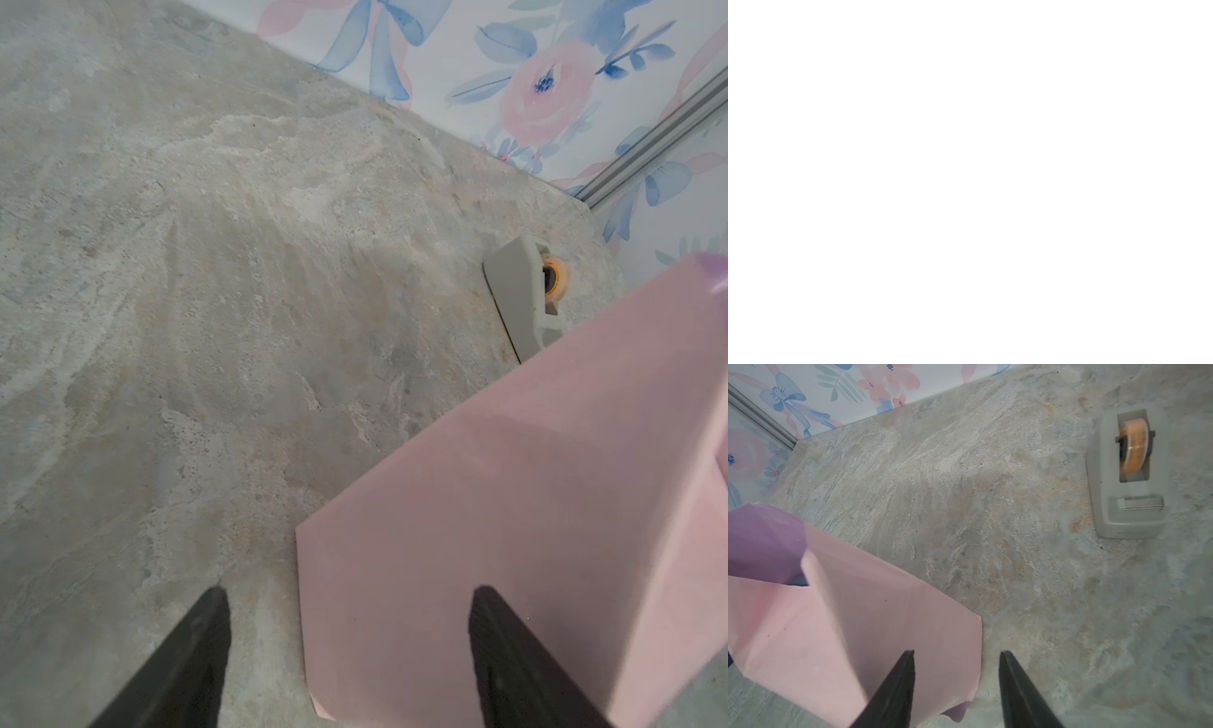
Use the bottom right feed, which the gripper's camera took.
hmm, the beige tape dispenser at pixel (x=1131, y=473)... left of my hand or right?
right
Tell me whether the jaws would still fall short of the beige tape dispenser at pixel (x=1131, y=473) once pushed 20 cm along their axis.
no
